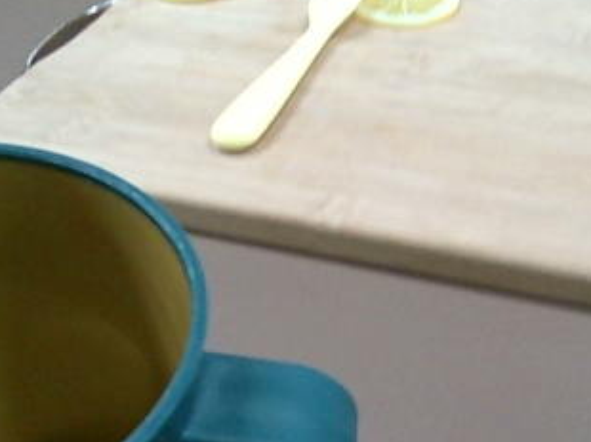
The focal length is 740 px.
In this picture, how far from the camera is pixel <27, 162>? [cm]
I'd estimate 12.9 cm.
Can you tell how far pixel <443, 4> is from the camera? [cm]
Roughly 40.0 cm.
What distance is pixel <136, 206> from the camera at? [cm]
12.3 cm or so.
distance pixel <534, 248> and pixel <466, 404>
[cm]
The distance is about 6.5 cm.
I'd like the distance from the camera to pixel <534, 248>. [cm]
Its depth is about 25.8 cm.
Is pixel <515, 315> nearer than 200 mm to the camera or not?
No
